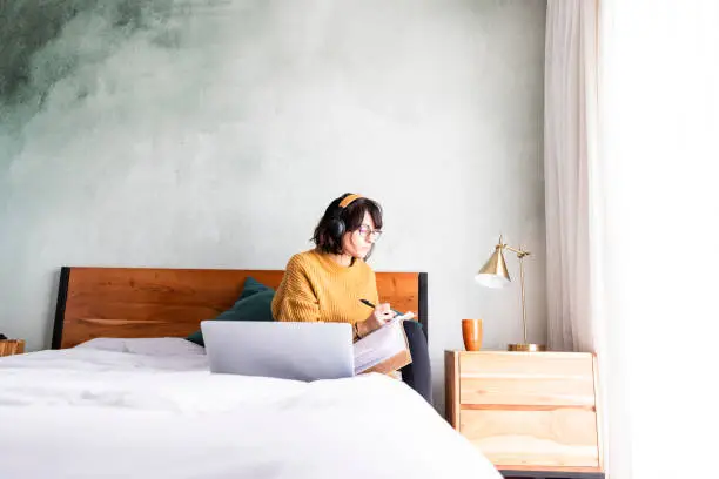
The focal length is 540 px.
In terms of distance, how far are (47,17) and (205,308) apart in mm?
2065

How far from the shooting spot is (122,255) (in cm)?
296

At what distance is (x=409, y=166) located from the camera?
2963 millimetres

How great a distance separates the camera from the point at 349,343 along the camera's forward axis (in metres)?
1.32

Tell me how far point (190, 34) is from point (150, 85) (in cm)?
38

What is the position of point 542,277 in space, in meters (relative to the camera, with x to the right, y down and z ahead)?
(0.96, 0.20, 2.84)

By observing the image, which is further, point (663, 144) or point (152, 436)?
point (663, 144)

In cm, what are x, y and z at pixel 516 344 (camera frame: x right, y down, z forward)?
(74, 49, 254)

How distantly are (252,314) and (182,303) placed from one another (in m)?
0.55

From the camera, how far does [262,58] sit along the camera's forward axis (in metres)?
3.13

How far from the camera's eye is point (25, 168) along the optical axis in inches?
121

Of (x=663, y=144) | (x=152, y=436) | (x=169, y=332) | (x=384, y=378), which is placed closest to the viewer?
(x=152, y=436)

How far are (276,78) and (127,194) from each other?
1.07m

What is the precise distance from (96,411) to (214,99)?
101 inches

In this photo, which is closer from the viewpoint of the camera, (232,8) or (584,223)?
(584,223)

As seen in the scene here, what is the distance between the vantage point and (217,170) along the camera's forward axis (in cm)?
301

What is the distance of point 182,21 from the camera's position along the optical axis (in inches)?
125

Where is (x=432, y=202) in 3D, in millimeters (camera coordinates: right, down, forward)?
(397, -200, 2924)

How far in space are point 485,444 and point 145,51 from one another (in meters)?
2.81

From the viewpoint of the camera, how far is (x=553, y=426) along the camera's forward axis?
2.18 metres

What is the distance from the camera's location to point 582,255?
94.0 inches

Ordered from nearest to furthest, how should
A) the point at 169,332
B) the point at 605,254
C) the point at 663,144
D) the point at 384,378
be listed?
the point at 384,378 < the point at 663,144 < the point at 605,254 < the point at 169,332

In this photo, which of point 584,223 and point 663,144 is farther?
point 584,223
